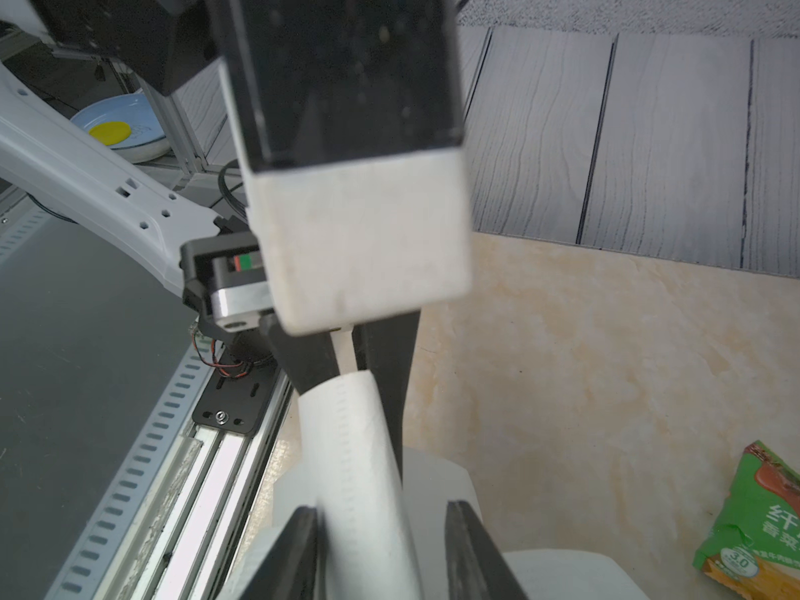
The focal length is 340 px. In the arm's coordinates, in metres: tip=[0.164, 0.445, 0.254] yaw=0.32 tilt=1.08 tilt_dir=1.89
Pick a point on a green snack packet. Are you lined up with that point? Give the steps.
Green snack packet: pixel (769, 517)
Where the gripper would land if it went straight down: (378, 514)
Error right in the picture ≈ 0.321 m
Error up in the picture ≈ 0.024 m
Picture right, in the arm's axes = (cos(yaw), sin(yaw)) = (cos(0.32), sin(0.32)) = (0.949, 0.315)
Picture up, in the arm's axes = (-sin(yaw), cos(yaw)) = (-0.315, 0.949)
Move = error right × picture right + error up × picture up = 0.321 × (0.949, 0.315) + 0.024 × (-0.315, 0.949) = (0.297, 0.124) m
New position = tip + move = (0.164, 0.445) + (0.297, 0.124) = (0.461, 0.569) m
Distance to move = √(0.297² + 0.124²) = 0.322 m
Lined up (within 0.02 m)? 0.322 ≥ 0.02, so no
